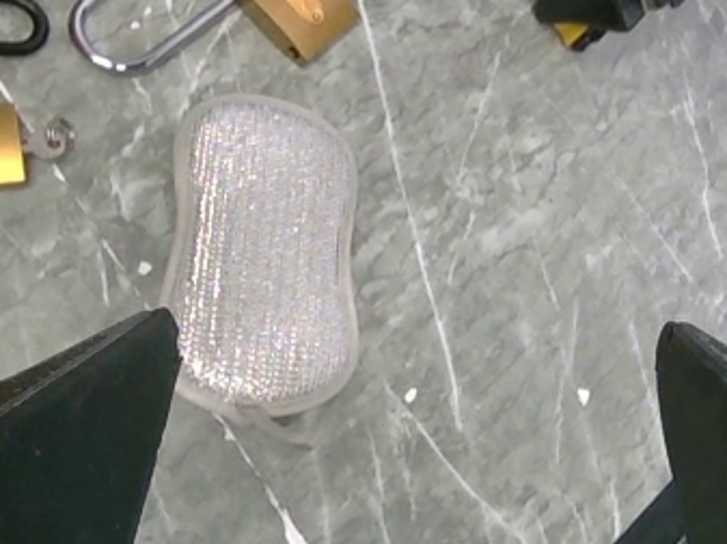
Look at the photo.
Need depth of the spot at x=561, y=514 from the camera. (in inches) Use a full sentence. -> Relative to the camera, the spot at x=561, y=514 sits at a depth of 17.5 in.
What distance is there between the spot at x=5, y=346 and the spot at x=344, y=281 in inches? Use a full sentence. -> The Euclidean distance from the spot at x=5, y=346 to the spot at x=344, y=281 measures 5.9 in.
Determine whether the spot at x=156, y=491 is positioned at a distance of less than 37 in from the camera. -> Yes.
Depth estimate for the spot at x=158, y=324, please. (in inches) Use a full sentence. -> The distance between the camera and the spot at x=158, y=324 comes out to 5.8 in.
Depth-wise, which is further back, the spot at x=5, y=346 or the spot at x=201, y=31? Use a full sentence. -> Of the spot at x=5, y=346 and the spot at x=201, y=31, the more remote from the camera is the spot at x=201, y=31.
Range to the spot at x=236, y=253 in inches? Use a full sentence. -> From the viewpoint of this photo, the spot at x=236, y=253 is 15.6 in away.
What depth would a depth sensor at the camera report for the spot at x=344, y=281 in inches? Use a full sentence. -> The depth at the spot at x=344, y=281 is 16.3 in.
